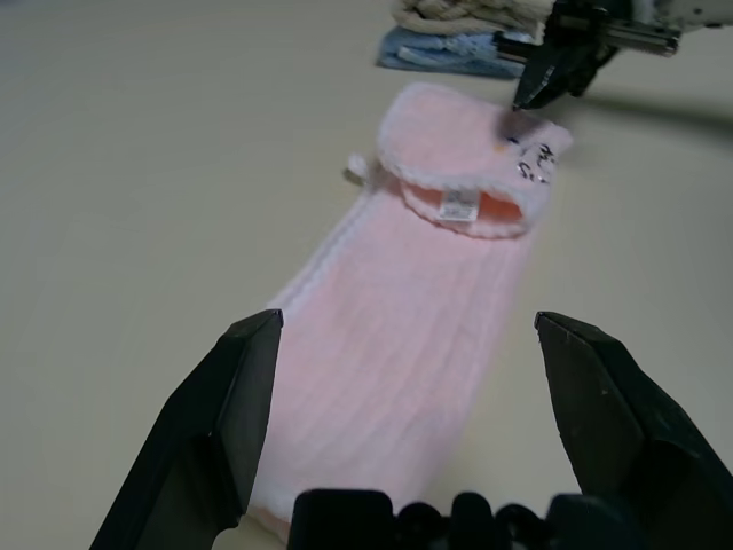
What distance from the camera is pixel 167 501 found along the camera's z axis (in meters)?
0.066

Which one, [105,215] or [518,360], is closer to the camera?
[518,360]

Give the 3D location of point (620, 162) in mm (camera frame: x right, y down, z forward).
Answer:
(215, -100, 381)

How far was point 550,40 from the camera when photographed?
13.58 inches

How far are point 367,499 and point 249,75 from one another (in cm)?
56.4

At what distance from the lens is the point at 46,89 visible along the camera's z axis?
0.523 m

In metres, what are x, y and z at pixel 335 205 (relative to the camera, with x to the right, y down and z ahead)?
(-0.024, -0.056, 0.345)

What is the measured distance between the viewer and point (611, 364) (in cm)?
9.1

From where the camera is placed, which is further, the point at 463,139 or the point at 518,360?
the point at 463,139

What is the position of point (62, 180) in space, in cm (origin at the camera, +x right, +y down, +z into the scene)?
(-25.9, -8.5, 38.3)

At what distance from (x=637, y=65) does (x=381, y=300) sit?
47.6cm

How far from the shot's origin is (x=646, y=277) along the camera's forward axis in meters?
0.285

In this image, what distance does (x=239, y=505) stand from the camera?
8.4cm

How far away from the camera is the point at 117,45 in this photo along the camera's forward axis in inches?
24.71

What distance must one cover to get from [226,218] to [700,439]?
0.316 meters

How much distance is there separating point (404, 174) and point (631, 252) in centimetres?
16.1

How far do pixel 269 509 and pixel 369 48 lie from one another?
0.566m

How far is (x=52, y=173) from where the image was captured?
1.283 feet

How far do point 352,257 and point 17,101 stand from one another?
47.1cm

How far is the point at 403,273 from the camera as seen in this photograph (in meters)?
0.280

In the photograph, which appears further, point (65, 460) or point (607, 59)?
point (607, 59)
